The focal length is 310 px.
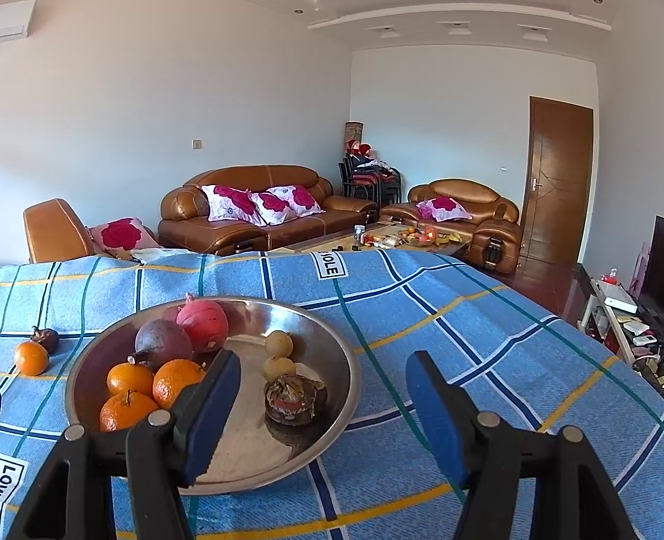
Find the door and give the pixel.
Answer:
[560,179]

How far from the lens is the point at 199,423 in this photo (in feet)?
0.237

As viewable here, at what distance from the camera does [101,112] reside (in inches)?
67.98

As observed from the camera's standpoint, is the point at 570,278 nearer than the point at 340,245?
No

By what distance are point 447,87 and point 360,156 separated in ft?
5.213

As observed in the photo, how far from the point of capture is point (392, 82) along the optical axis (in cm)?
383.3

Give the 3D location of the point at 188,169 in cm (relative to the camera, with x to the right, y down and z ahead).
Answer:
(-131.2, -93.6, 255.8)

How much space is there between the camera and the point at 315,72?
3533mm

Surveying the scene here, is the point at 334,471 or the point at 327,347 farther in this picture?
the point at 327,347

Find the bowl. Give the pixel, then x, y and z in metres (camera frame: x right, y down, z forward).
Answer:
(339, 357), at (0.006, 0.071, 0.250)

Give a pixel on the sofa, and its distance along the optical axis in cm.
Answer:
(242, 209), 236.4 cm

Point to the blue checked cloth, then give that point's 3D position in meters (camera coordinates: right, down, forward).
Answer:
(470, 331), at (0.131, 0.057, 0.271)

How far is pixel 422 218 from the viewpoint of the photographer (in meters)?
3.196

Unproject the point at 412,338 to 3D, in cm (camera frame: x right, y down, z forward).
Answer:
(7.8, 6.5, 28.9)

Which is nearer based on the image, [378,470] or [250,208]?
[378,470]

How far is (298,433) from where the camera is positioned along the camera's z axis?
202 mm

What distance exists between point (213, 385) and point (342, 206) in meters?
3.426

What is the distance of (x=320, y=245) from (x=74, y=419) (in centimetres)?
172.6

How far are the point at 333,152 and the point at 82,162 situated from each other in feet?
10.548

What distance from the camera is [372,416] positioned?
0.721 feet

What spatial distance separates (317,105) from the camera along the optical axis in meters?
3.715
